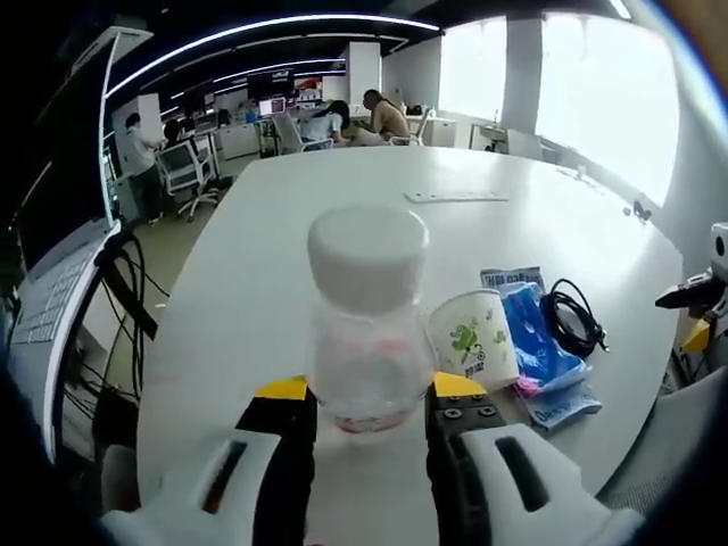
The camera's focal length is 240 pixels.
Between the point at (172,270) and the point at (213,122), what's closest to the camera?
the point at (172,270)
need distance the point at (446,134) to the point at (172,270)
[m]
3.66 m
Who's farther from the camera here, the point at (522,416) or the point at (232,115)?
the point at (232,115)
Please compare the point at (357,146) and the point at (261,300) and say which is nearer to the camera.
the point at (261,300)
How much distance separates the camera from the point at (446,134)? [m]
2.93 m
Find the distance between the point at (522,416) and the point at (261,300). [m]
0.31 m
